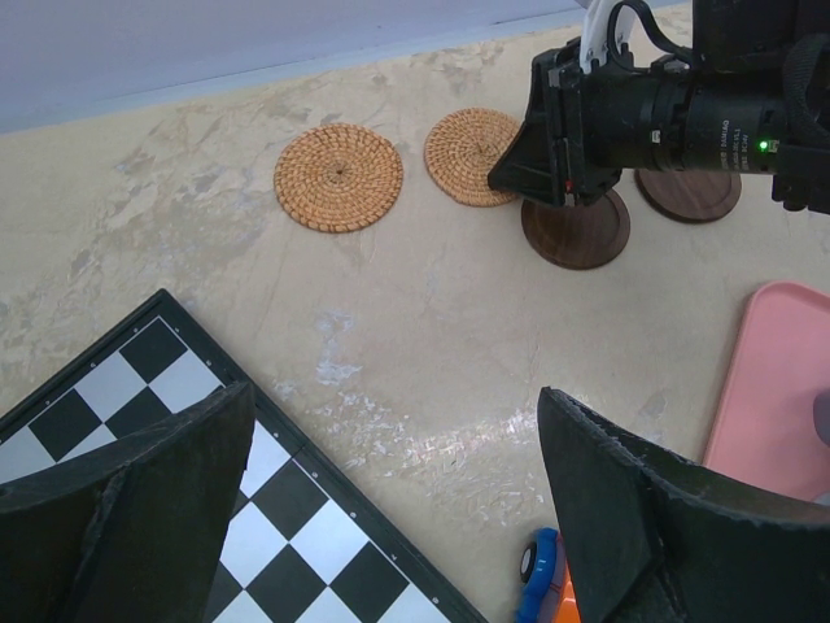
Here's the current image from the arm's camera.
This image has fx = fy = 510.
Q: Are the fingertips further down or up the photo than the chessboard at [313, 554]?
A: Up
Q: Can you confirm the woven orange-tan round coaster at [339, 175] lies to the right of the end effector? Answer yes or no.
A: No
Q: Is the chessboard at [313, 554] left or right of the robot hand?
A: left
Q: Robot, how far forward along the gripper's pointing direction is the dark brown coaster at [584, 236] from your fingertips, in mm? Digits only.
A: 238
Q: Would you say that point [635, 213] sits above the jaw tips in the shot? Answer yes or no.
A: Yes
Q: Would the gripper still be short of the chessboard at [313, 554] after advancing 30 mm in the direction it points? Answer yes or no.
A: No
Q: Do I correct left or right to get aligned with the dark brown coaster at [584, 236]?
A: right
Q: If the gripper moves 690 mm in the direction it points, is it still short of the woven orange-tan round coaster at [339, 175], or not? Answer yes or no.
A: No
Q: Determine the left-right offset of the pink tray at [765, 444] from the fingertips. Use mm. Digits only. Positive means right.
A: +254
